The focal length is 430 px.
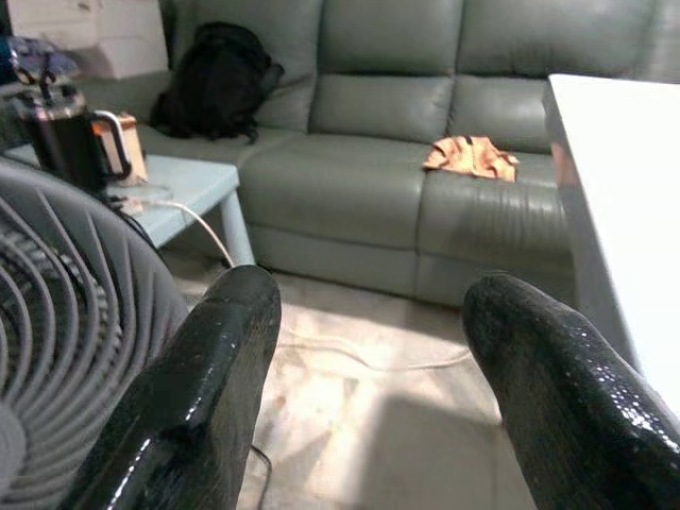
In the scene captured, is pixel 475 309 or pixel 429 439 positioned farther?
pixel 429 439

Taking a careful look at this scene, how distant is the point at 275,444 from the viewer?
933 mm

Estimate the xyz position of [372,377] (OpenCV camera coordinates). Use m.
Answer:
(0.076, 0.313, 1.074)

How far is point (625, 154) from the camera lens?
430 millimetres

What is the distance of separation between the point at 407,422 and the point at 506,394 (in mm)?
969

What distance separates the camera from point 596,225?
302 mm

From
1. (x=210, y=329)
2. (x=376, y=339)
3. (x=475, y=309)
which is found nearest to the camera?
(x=210, y=329)

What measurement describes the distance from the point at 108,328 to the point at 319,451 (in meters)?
0.764

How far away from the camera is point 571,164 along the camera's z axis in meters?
0.416

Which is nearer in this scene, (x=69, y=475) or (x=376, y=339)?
(x=69, y=475)

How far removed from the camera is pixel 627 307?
0.225 metres

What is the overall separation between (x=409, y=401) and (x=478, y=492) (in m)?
0.242

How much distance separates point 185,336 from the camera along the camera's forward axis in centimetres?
6.8

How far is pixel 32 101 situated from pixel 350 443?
0.893 metres

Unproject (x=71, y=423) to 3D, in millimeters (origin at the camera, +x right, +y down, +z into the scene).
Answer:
(-161, 101, 252)

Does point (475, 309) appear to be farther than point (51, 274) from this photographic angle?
No

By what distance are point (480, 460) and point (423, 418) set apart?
0.488 feet

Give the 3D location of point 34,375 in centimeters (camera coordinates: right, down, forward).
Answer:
(-17.1, 6.8, 23.5)

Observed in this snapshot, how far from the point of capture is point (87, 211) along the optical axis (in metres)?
0.231

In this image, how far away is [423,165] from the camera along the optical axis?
1134 millimetres

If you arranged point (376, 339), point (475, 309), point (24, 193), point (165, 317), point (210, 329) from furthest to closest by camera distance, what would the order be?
point (376, 339), point (165, 317), point (24, 193), point (475, 309), point (210, 329)

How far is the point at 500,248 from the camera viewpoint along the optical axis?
40.76 inches

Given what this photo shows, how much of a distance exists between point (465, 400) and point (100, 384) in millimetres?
919
